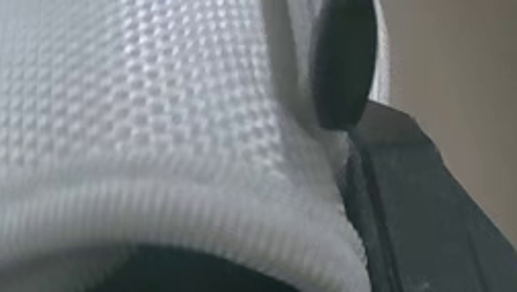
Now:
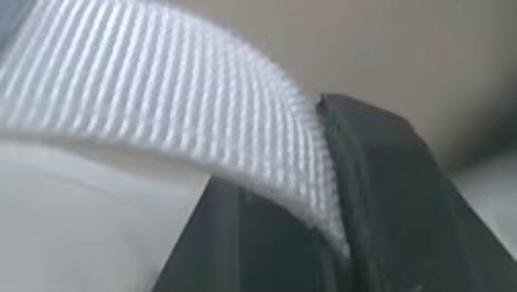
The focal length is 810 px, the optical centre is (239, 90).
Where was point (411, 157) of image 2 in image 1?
on the gripper
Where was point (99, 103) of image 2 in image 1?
moved
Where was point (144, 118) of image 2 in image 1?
moved
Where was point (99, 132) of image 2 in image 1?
moved
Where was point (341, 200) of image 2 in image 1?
on the gripper
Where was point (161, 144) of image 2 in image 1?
moved
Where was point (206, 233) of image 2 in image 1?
on the gripper
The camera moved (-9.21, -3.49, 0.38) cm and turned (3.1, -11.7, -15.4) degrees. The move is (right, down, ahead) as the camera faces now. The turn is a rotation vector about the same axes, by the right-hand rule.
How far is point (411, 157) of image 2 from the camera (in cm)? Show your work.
In image 1: it moves with the camera, so can't triangulate
Depth ≈ 7.3 cm
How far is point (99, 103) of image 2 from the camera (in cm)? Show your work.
In image 1: it moved, so can't triangulate
Depth ≈ 6.5 cm
